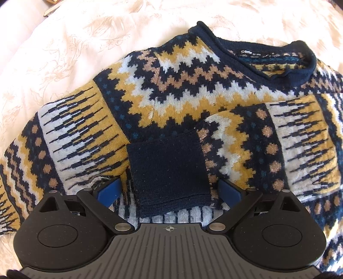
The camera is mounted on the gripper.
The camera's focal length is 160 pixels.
grip width for the navy knitted cuff at pixel <169, 172> (cm): 6.5
